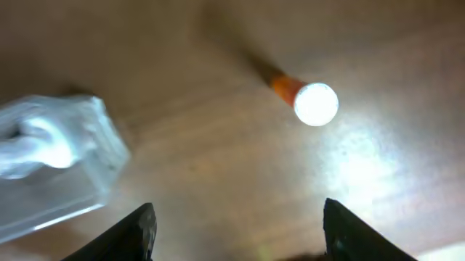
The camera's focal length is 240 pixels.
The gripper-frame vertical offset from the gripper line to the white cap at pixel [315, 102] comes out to 1.2 cm up.
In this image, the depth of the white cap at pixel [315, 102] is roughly 19.1 cm.
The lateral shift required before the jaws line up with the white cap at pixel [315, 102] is 6.9 cm to the right.
